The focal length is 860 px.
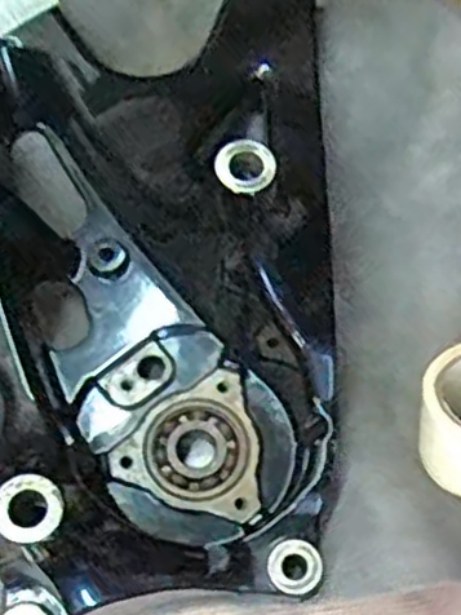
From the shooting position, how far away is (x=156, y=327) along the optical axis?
0.404 m

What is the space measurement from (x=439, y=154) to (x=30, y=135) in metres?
0.203

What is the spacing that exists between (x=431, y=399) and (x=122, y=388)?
139 millimetres

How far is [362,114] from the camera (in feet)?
1.484

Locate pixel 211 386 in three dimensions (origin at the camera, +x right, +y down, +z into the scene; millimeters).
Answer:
(-9, 38, 396)

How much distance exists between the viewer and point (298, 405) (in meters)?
0.388

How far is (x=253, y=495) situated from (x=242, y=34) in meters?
0.220

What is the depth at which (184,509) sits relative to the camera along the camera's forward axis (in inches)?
14.72

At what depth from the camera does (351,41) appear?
1.485 ft

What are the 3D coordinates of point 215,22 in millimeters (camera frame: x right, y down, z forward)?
(-7, -133, 432)

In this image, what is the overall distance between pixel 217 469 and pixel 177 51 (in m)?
0.204

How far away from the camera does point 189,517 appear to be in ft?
1.214

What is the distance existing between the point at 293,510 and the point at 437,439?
73mm

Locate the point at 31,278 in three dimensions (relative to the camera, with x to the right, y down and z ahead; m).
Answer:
(-0.094, -0.012, 0.412)

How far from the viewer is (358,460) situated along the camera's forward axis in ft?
1.254

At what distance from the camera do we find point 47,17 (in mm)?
429

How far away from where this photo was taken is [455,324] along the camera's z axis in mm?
401
